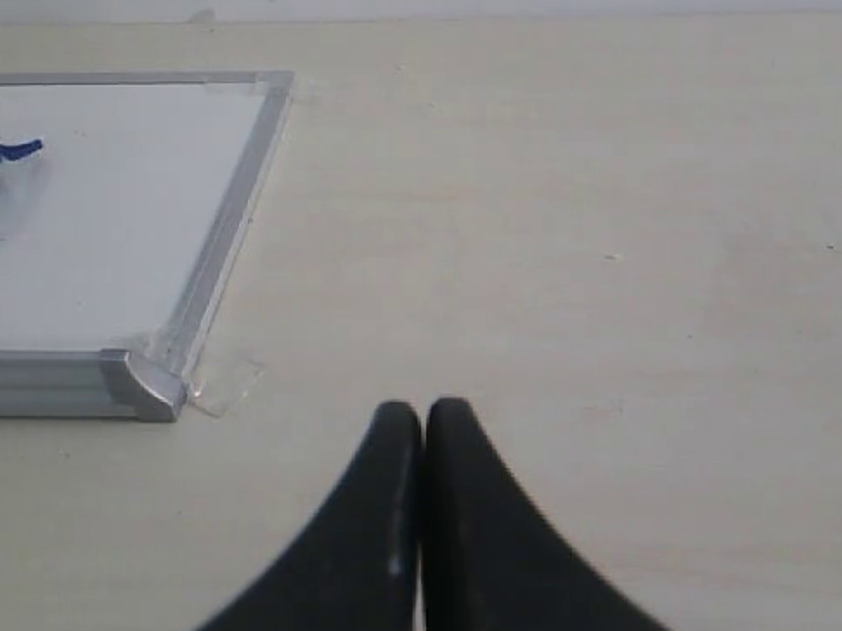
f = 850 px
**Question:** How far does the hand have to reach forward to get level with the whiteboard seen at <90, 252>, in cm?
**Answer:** 28.7 cm ahead.

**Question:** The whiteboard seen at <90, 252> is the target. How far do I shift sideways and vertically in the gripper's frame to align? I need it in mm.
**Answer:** The in-plane displacement from the gripper axis to the whiteboard seen at <90, 252> amounts to 160 mm left and 82 mm down.

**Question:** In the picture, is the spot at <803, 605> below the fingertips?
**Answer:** Yes.

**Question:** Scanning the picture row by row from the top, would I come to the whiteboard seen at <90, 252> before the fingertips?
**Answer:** Yes.

